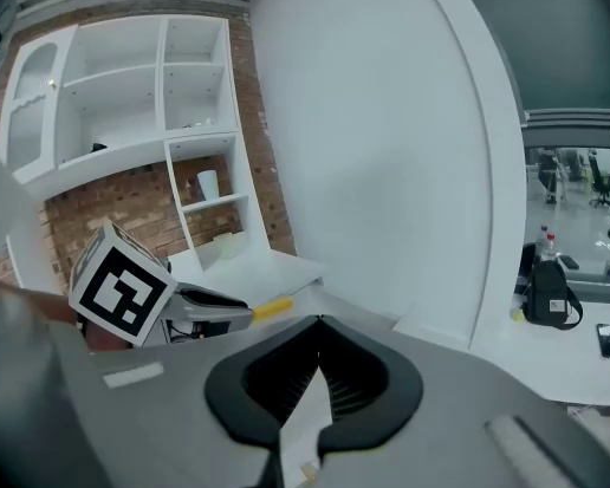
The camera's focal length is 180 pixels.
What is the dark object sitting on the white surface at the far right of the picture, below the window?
It is a small black bag with a strap.
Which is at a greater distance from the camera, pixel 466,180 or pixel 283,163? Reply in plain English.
Comparing how far pixel 466,180 and pixel 283,163 are from the camera, the farther is pixel 283,163.
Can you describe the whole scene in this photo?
A gripper with black fingers fills the bottom of the view, and a second device with a black-and-white marker cube is at the left. Behind them are white shelves against a brick-patterned wall and a large plain white panel. On the right, a white surface holds a few items in front of a window looking into a room with office chairs.
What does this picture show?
It shows a wide-angle view past a black-fingered gripper toward white shelving, a brick-patterned wall and a window on the right.
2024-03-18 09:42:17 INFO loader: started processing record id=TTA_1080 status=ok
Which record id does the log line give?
TTA_1080
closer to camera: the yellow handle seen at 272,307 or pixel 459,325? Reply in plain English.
Looking at the yellow handle seen at 272,307 and pixel 459,325, what sits nearer the lens is the yellow handle seen at 272,307.
